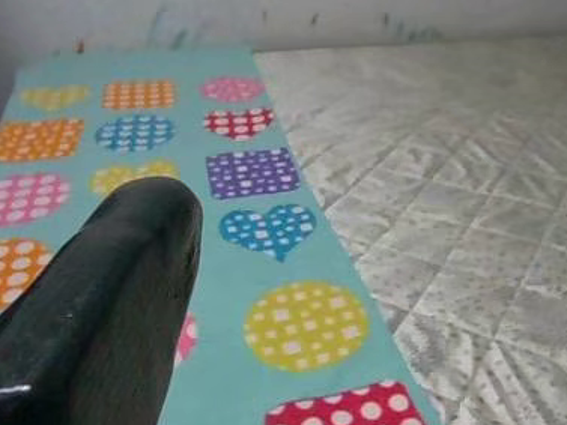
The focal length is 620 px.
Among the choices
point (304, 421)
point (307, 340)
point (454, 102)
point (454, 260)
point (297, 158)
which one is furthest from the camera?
point (454, 102)

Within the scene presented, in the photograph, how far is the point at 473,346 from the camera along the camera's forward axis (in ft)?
2.048

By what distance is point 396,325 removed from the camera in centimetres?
65.4

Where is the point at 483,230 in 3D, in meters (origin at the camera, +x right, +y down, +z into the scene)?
(0.266, 0.024, 0.792)

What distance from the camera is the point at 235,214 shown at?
2.752ft

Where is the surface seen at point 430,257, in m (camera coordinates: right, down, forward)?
(0.184, 0.056, 0.751)

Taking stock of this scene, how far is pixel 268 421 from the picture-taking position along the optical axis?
55.6 centimetres

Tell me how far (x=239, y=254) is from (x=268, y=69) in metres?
0.656

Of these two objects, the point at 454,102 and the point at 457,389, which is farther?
the point at 454,102

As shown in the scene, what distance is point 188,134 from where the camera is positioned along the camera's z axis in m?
1.038

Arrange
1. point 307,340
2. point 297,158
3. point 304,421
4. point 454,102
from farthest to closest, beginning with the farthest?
1. point 454,102
2. point 297,158
3. point 307,340
4. point 304,421

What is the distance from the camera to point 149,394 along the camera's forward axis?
0.085 metres

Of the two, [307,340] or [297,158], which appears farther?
[297,158]

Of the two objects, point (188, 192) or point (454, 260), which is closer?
point (188, 192)

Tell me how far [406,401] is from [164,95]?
79.6 cm

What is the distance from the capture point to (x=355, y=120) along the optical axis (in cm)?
108.9

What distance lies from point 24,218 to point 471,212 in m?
0.593

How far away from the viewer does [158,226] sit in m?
0.087

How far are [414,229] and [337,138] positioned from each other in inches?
11.17

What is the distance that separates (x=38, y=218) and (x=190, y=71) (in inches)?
21.60

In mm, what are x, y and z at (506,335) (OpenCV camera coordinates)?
(236, 131, 634)

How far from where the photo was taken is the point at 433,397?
57.2 centimetres

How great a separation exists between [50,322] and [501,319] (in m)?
0.652
